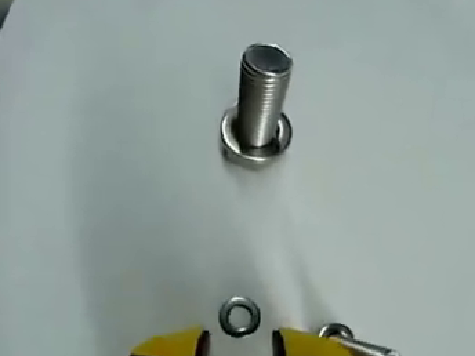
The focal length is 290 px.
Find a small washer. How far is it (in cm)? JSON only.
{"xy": [239, 316], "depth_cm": 12.8}
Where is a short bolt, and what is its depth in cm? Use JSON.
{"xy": [363, 353], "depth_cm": 8.2}
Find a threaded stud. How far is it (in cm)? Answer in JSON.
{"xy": [261, 93], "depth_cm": 10.4}
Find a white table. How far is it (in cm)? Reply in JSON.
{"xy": [457, 146], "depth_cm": 16.3}
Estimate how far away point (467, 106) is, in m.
0.177
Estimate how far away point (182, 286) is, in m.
0.132
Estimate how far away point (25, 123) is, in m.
0.161
